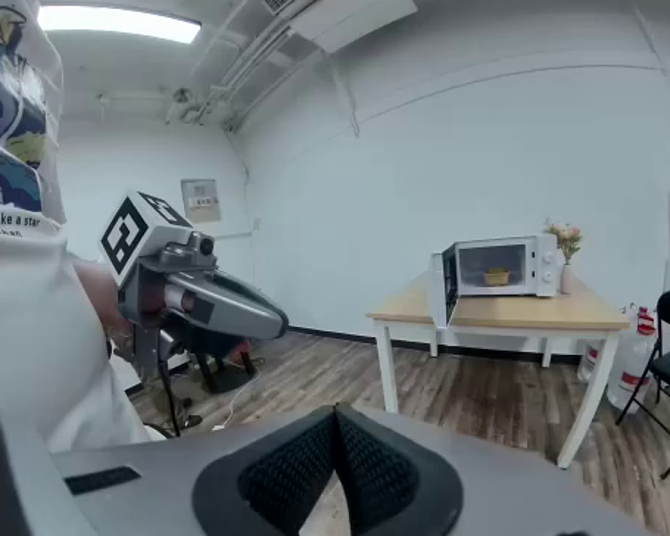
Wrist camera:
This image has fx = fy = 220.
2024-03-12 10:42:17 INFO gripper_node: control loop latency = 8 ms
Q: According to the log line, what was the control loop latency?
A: 8 ms
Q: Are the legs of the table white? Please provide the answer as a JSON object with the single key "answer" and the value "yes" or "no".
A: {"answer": "yes"}
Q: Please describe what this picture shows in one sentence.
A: A person in a white shirt holds a gripper device bearing a black-and-white marker cube in a white-walled room, where an open microwave with a small yellowish basket inside stands on a table beside a vase of flowers.
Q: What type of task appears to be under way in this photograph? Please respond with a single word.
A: Manipulation
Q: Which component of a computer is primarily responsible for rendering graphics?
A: The graphics processing unit (GPU)
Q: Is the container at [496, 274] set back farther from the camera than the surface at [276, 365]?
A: No.
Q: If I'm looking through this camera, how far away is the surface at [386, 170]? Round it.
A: It's about 1.8 meters away.
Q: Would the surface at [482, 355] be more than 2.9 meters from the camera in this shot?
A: No.
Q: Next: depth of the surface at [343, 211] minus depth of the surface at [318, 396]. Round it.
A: 0.7 meters.
